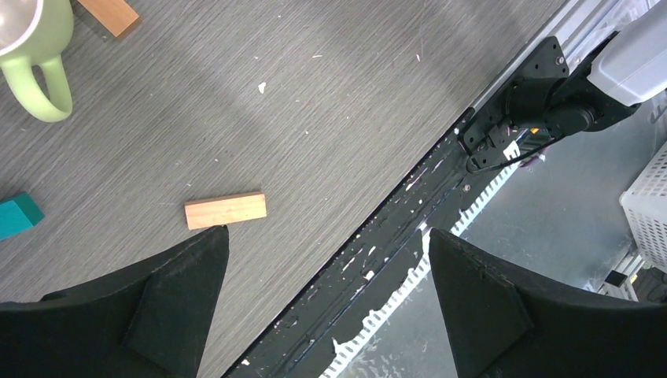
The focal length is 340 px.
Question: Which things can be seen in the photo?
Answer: A light green cup, two wooden blocks, a teal block, two dark gripper fingers, some black and white equipment and part of a white basket.

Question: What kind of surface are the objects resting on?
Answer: A grey wood-grain tabletop

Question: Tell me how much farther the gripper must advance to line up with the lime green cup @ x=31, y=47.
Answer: 10.0 centimeters

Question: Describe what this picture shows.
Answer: A camera between two dark gripper fingers looks down at a grey wood-grain tabletop with wooden blocks, a teal block and part of a light green cup, with a floor and other equipment visible past the table's edge.

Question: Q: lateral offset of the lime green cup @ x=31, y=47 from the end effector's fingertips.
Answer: left by 16.6 centimeters

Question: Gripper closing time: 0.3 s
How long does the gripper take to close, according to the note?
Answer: 0.3 s

